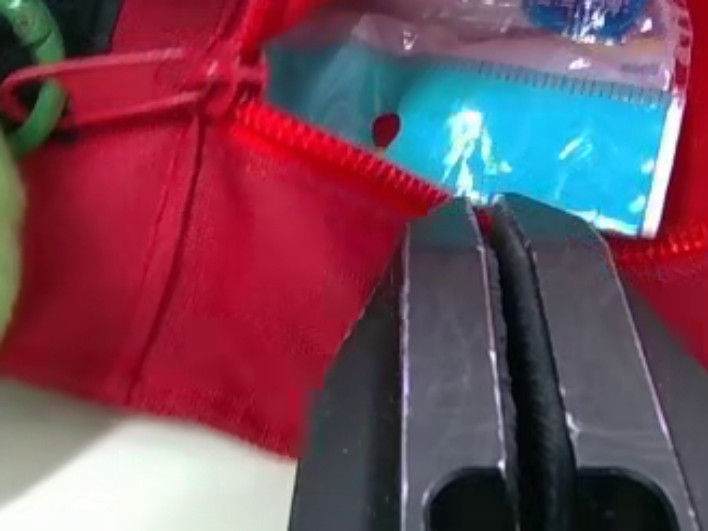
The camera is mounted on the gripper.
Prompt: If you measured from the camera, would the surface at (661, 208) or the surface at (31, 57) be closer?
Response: surface at (661, 208)

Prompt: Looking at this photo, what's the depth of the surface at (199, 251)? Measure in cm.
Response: 12.0

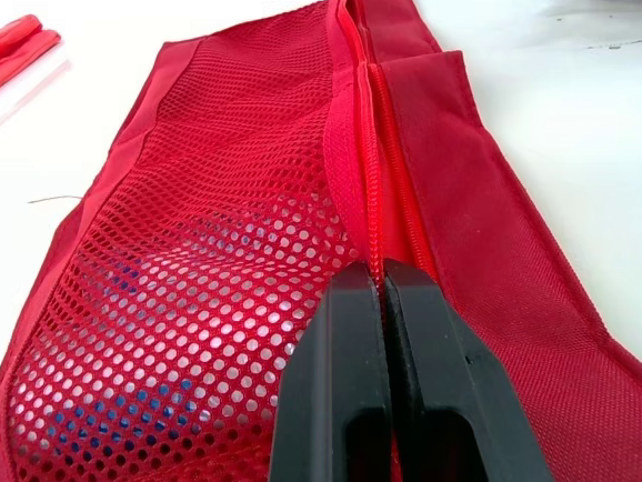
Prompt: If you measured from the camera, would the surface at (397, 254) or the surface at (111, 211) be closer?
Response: surface at (397, 254)

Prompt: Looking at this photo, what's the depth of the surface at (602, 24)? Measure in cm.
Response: 18.4

